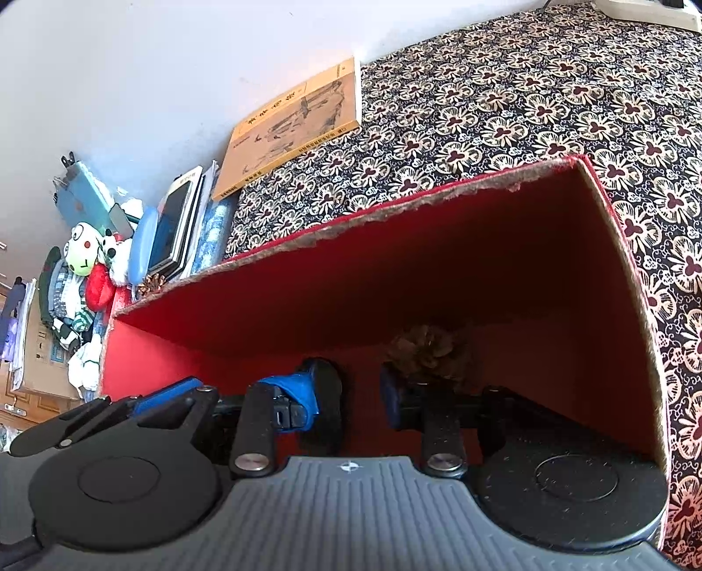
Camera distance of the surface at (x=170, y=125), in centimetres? It's roughly 49.4 cm from the lens.
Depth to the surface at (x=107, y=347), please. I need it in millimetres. About 187 mm from the camera.
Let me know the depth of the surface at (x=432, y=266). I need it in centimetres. Roughly 12.1 cm.
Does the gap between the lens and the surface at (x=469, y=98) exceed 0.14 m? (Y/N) Y
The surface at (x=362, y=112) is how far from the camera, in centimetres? I'd estimate 34.6 cm.
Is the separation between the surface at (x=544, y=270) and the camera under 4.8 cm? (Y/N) N
